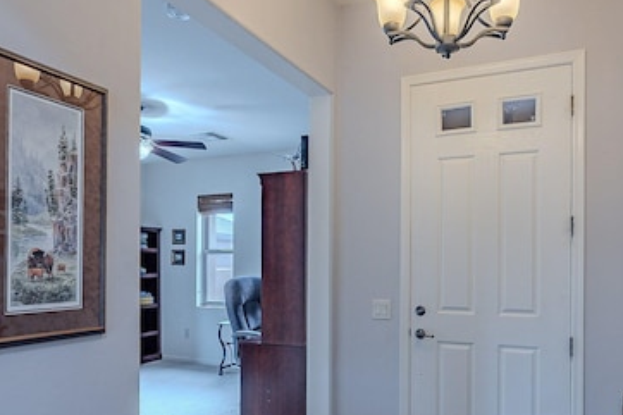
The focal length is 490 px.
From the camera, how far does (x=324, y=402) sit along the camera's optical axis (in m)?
2.97

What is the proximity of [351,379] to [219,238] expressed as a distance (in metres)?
4.10

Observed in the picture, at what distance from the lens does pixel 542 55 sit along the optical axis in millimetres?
2632

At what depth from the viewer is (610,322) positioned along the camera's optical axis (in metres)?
2.34

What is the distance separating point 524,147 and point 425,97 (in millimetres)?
649

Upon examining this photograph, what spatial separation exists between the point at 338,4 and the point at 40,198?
7.81 feet

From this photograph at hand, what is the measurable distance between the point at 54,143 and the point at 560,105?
7.72 feet

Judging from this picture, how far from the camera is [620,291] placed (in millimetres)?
2336

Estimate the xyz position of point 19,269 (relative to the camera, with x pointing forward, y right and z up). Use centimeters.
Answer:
(132, -74, -17)

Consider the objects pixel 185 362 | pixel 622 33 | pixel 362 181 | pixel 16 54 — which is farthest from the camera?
pixel 185 362

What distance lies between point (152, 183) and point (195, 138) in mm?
1603

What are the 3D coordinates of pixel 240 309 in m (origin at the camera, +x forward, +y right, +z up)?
(5.19, -0.74, -1.10)

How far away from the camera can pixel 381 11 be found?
6.38 ft

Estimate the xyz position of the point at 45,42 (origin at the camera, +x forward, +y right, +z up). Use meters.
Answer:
(1.46, -0.72, 0.44)

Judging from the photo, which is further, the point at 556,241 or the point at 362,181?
the point at 362,181

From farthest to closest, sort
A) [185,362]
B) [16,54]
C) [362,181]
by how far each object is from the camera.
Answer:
1. [185,362]
2. [362,181]
3. [16,54]

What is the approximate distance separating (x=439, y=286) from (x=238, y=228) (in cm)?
395

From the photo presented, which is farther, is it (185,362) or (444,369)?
(185,362)

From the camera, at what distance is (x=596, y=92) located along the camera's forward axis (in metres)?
2.49

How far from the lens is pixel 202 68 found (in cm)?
381

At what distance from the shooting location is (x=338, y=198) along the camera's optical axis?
3.12 meters

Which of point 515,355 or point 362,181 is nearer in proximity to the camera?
point 515,355

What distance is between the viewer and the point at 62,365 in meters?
1.41
